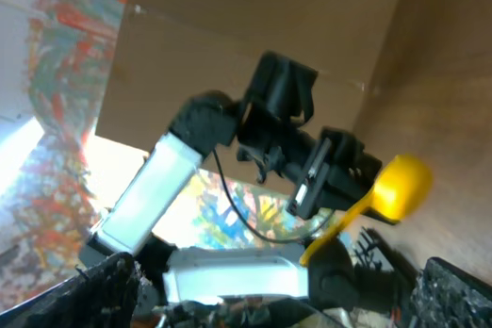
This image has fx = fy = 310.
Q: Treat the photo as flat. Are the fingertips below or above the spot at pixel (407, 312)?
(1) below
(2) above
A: (2)
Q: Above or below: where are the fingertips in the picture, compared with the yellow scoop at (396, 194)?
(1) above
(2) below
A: (2)
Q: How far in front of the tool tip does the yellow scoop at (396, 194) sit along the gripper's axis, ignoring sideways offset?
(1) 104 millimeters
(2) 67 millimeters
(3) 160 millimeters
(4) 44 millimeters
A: (3)
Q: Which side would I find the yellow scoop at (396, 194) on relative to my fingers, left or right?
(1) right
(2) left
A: (1)
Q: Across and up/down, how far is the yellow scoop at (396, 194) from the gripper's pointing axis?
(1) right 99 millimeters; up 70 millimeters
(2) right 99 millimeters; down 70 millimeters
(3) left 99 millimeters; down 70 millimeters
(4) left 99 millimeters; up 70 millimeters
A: (2)
